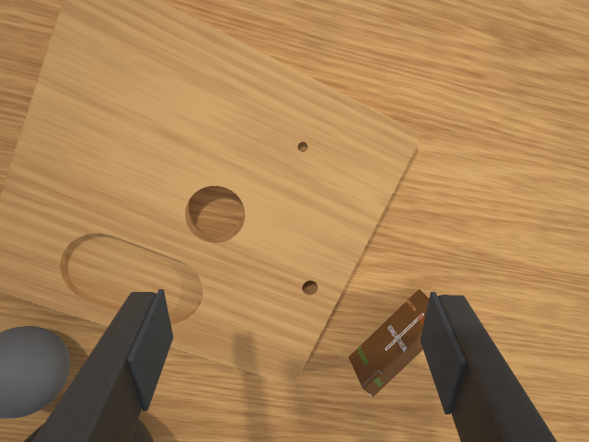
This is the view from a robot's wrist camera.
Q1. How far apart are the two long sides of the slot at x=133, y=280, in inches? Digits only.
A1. 1.3

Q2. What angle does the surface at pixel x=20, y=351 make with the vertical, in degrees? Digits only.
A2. 29

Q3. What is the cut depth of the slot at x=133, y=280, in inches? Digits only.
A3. 0.2

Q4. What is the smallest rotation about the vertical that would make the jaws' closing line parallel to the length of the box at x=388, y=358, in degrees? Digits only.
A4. 46

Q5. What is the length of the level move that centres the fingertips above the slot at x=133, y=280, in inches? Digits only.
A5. 2.7

